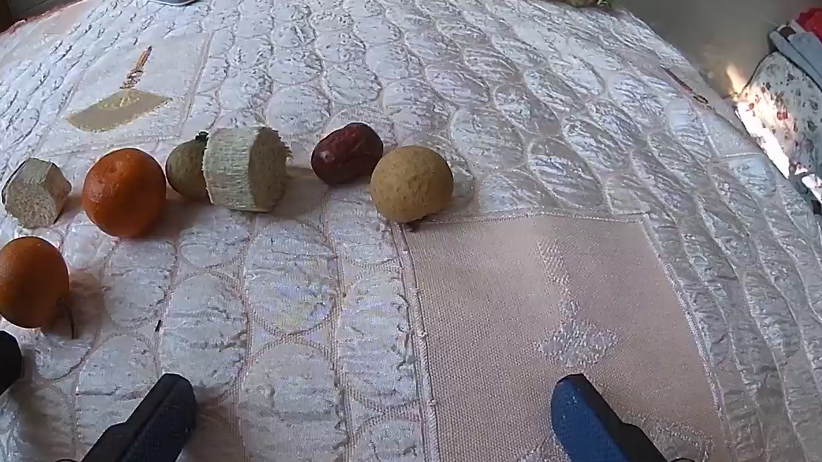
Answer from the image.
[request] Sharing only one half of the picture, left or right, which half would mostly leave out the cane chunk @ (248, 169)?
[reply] right
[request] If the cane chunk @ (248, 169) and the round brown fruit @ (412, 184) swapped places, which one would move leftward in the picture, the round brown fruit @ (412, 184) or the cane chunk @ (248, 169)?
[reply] the round brown fruit
